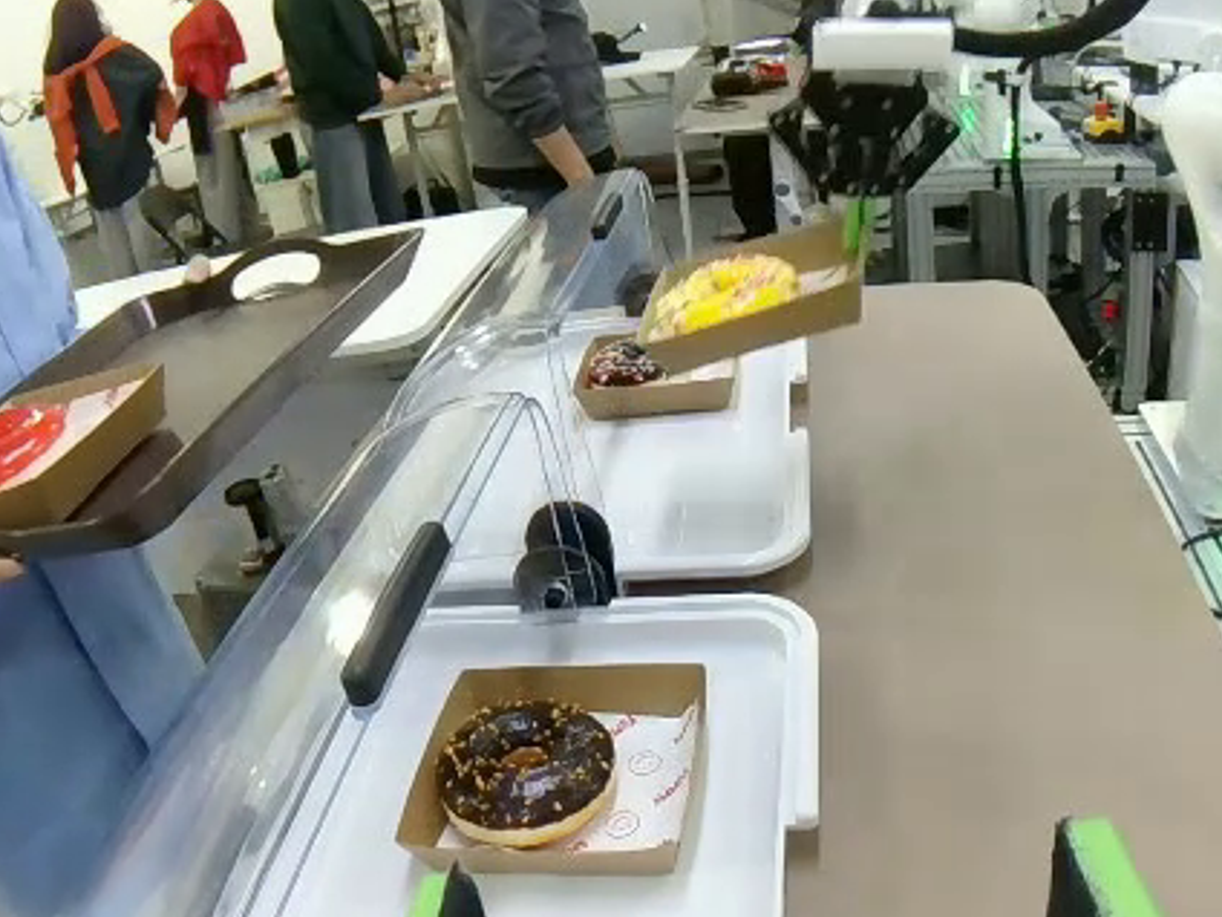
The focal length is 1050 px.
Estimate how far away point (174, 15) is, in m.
4.31
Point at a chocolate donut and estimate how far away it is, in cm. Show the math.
Location: (523, 771)
Edges: (436, 774), (612, 774)
Apparent size = 612 - 436 = 176 px
True size ~ 9.0 cm
Depth = focal length * true size / apparent size = 1050 * 9.0 / 176 = 53.7 cm
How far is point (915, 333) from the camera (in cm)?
98.5
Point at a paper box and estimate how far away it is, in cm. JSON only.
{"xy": [819, 246], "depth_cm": 64.8}
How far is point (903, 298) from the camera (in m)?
1.06
